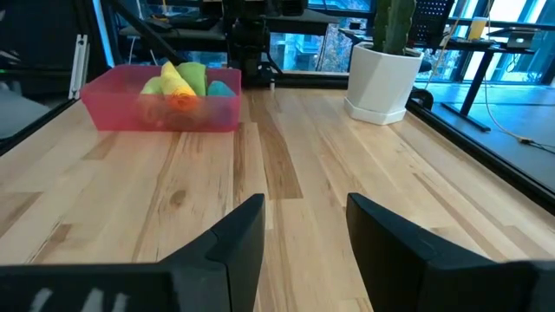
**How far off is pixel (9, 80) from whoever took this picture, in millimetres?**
658 millimetres

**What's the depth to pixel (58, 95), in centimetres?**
62.7 centimetres

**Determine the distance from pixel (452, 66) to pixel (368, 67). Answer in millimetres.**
3370 millimetres

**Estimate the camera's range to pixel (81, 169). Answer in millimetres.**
363 millimetres

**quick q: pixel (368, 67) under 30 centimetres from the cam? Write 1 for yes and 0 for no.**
0

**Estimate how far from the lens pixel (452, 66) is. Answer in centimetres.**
321.5 centimetres

